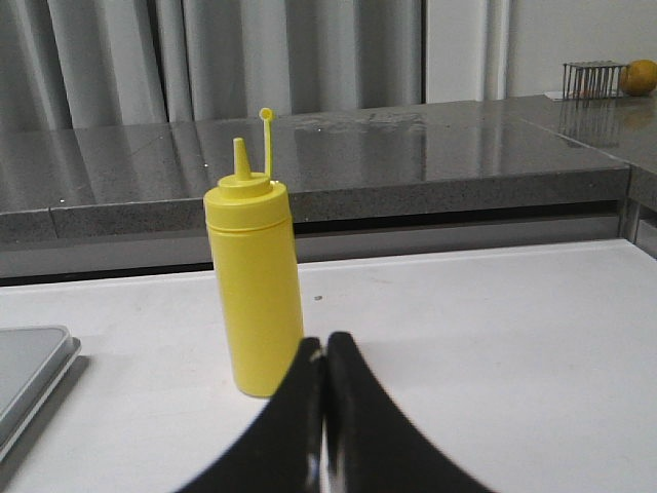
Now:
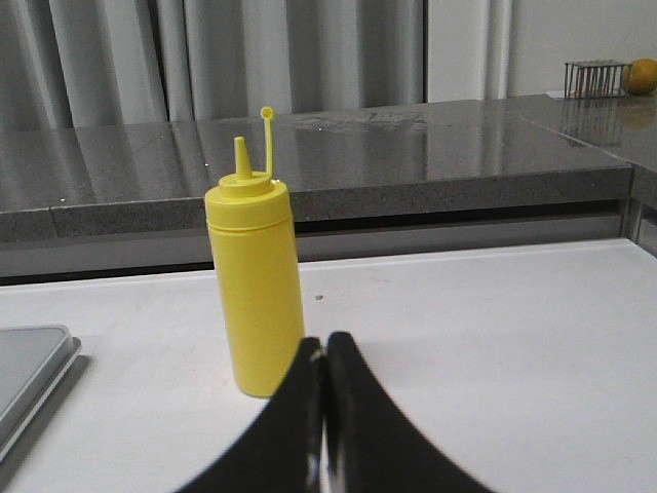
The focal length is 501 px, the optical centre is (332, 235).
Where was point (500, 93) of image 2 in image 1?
[499, 94]
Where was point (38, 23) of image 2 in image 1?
[37, 24]
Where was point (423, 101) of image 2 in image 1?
[422, 102]
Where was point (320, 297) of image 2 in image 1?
[319, 297]
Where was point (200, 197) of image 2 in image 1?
[200, 198]
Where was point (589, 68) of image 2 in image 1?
[587, 69]
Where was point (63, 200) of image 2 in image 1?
[62, 201]
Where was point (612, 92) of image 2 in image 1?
[610, 93]
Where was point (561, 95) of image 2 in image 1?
[559, 95]
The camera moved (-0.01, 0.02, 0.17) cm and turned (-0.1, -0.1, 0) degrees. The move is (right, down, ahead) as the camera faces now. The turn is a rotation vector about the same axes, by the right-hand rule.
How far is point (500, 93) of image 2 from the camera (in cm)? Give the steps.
Match in image 1: (499, 94)
Lens distortion: small
Without the rotation = (499, 94) rotated by (0.1, 0.1, 0) degrees = (500, 93)
Parallax in x = 500 - 500 = 0 px, too small to triangulate
Depth ≈ 107.5 cm
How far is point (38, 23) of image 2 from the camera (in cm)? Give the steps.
Match in image 1: (37, 24)
Lens distortion: small
Without the rotation = (37, 24) rotated by (0.1, 0.1, 0) degrees = (38, 23)
Parallax in x = 38 - 38 = 0 px, too small to triangulate
Depth ≈ 108.5 cm
